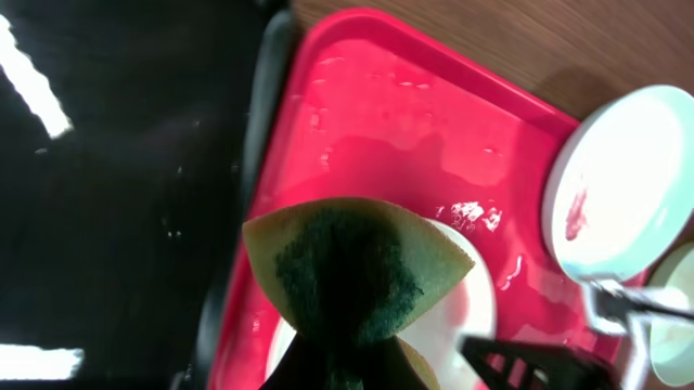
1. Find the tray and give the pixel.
[368, 131]
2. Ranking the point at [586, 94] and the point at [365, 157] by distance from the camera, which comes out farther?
the point at [586, 94]
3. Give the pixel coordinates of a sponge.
[347, 271]
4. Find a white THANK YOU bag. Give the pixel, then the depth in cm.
not found
